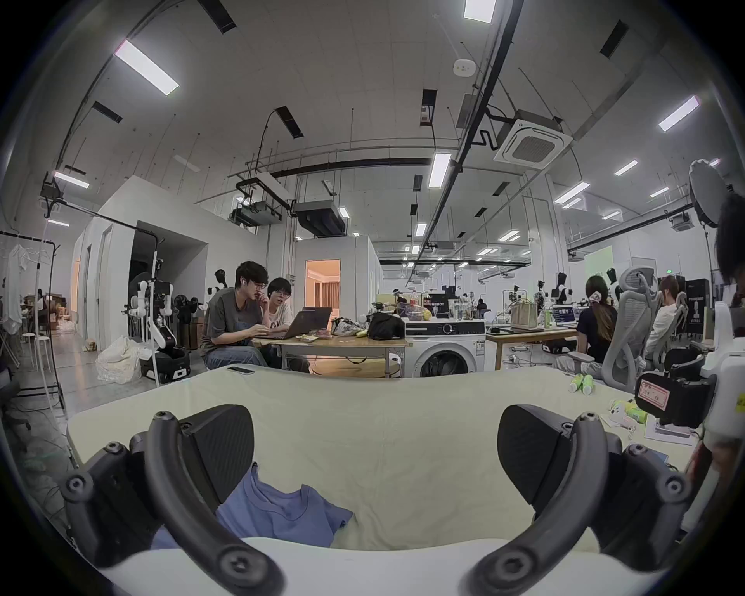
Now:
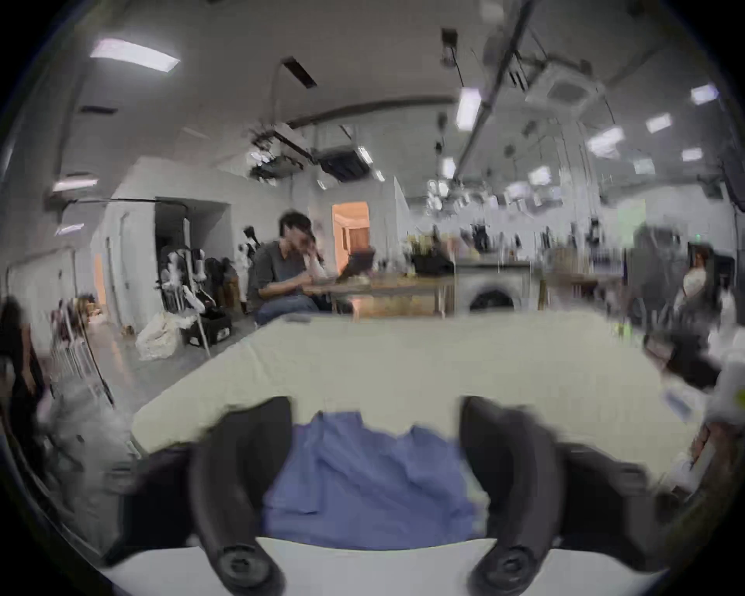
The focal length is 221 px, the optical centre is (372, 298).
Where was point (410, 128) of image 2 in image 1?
[387, 189]
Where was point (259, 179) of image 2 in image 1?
[239, 223]
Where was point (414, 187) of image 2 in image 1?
[388, 249]
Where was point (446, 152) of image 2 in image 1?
[420, 214]
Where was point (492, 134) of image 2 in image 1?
[463, 195]
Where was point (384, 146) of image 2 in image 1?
[362, 204]
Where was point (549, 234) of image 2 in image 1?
[517, 293]
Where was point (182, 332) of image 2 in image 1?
[141, 362]
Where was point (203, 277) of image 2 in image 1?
[168, 313]
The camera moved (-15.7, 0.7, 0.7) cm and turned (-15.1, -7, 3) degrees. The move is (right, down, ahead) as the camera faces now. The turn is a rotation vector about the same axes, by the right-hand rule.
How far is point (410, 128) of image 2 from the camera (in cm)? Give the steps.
In image 1: (387, 189)
Lens distortion: too large to triangulate
Depth by eye ≈ 587.0 cm
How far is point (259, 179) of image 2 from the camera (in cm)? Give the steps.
In image 1: (239, 223)
Lens distortion: too large to triangulate
Depth by eye ≈ 511.3 cm
